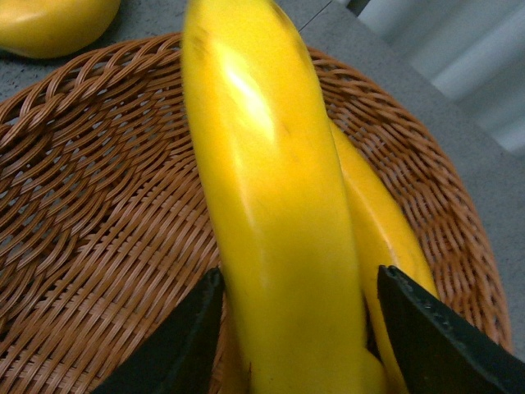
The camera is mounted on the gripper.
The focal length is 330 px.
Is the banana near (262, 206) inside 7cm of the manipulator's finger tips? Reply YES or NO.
YES
